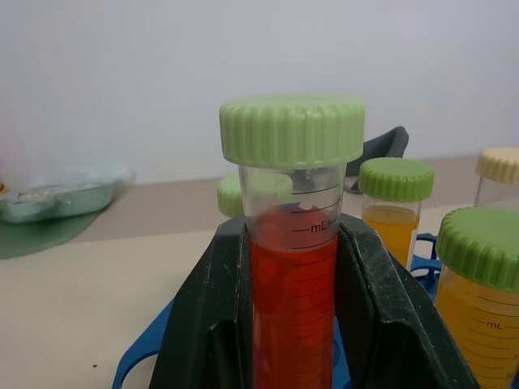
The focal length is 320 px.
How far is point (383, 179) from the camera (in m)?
0.158
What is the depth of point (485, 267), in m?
0.099
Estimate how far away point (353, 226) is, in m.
0.080
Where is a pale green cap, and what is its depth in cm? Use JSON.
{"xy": [276, 131], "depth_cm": 6.3}
